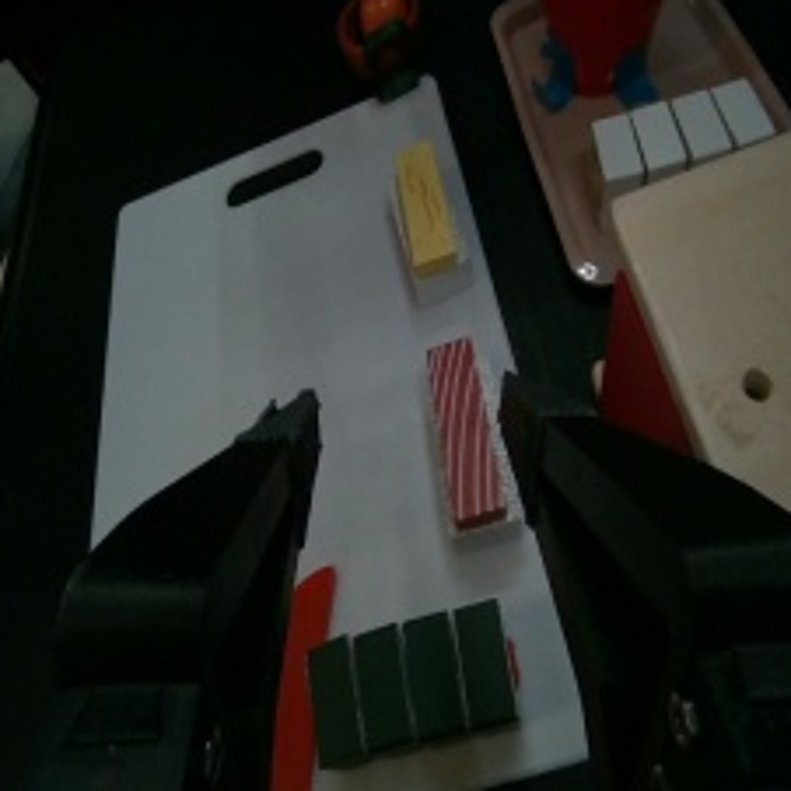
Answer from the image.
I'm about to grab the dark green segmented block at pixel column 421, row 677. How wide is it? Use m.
0.020 meters
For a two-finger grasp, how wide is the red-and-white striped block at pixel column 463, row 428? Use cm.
2.4 centimeters
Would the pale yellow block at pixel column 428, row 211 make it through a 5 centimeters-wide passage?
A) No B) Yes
B
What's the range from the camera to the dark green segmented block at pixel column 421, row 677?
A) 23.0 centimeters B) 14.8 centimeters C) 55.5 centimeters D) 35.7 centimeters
A
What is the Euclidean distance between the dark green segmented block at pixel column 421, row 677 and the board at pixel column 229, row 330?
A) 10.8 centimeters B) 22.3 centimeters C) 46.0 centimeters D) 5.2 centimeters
B
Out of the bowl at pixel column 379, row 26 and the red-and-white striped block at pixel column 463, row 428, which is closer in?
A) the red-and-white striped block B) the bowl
A
